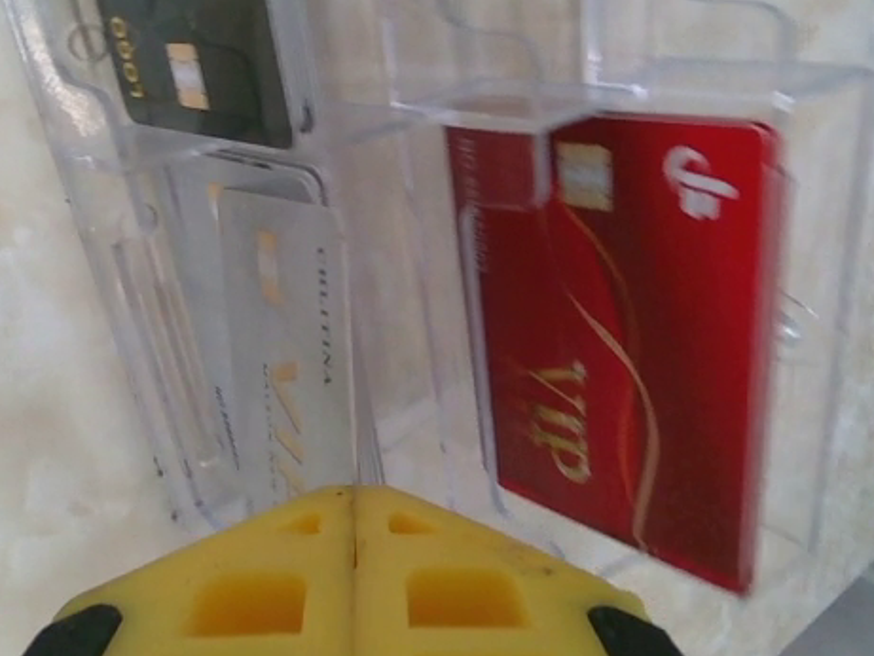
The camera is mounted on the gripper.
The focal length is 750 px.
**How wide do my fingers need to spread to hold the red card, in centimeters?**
5.3cm

